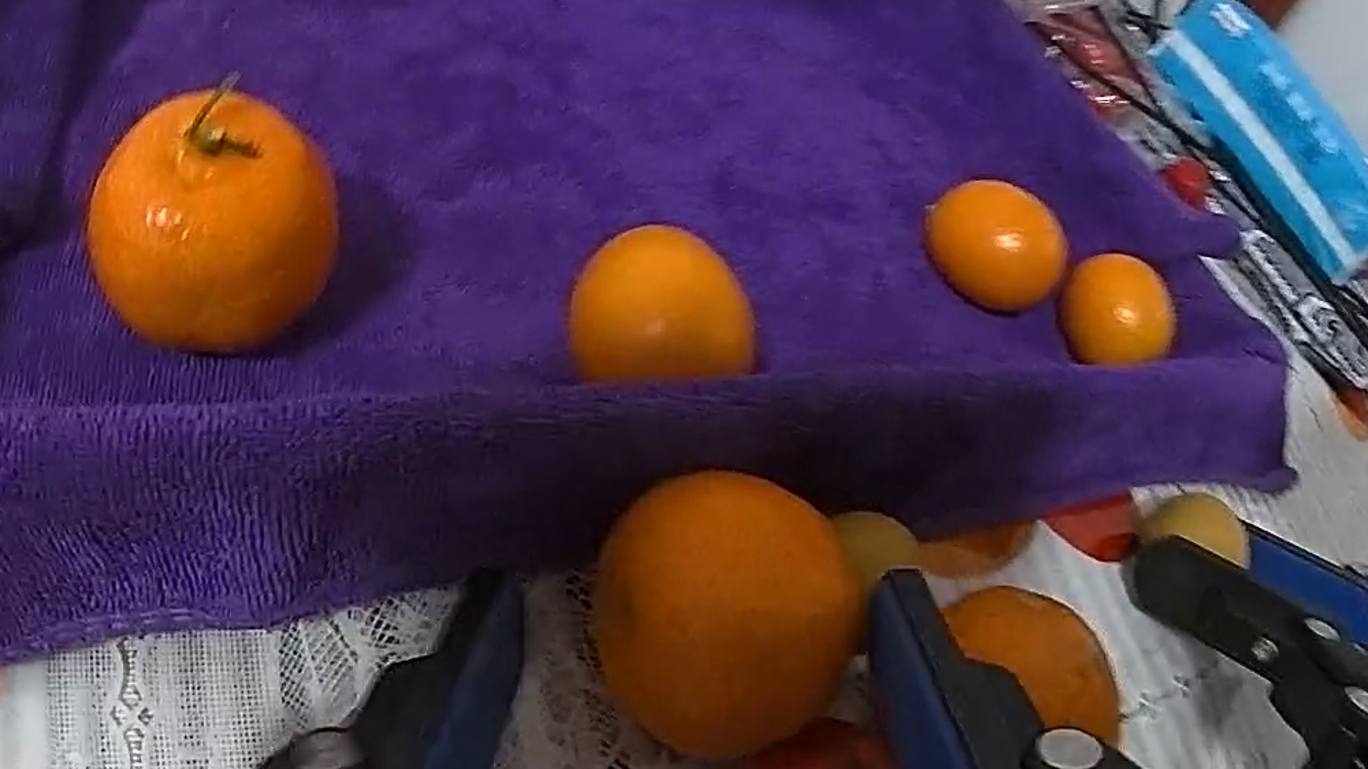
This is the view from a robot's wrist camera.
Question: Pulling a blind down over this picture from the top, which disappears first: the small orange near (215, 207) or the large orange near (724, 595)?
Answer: the small orange

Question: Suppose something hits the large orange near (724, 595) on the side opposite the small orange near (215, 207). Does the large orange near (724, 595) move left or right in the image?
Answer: left

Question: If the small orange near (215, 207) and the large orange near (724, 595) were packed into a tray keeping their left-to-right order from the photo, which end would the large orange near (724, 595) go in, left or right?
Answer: right

